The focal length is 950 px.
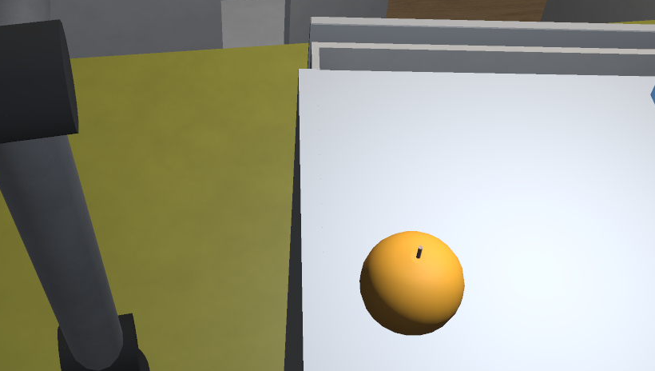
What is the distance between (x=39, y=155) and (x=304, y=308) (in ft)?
0.816

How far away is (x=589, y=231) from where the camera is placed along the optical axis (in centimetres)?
64.0

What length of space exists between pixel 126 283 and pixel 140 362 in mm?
169

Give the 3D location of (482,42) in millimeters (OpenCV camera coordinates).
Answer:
(168, -154, 1025)

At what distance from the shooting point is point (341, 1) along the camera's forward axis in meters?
2.097

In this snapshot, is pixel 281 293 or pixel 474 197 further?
pixel 281 293

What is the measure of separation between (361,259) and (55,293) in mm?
420

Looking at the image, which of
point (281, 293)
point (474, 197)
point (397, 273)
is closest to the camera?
point (397, 273)

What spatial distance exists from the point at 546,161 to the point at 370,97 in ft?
0.448

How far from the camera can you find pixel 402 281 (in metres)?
0.544

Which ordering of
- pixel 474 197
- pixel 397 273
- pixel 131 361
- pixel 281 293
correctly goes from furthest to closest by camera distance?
pixel 281 293 → pixel 131 361 → pixel 474 197 → pixel 397 273

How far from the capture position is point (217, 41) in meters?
2.288

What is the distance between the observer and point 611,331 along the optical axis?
1.949 feet

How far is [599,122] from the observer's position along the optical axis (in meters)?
0.701

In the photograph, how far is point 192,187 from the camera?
1436 mm

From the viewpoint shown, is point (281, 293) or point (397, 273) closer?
point (397, 273)

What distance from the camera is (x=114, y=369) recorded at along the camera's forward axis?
1125 mm

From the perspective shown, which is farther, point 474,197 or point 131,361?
point 131,361

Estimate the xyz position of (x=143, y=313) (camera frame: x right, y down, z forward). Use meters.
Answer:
(-0.253, 0.175, 1.302)

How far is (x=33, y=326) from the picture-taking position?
1280 millimetres

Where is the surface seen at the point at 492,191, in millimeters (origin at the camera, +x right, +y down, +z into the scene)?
(114, 4, 656)

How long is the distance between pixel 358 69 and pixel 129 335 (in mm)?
418

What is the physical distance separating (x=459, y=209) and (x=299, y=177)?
113mm
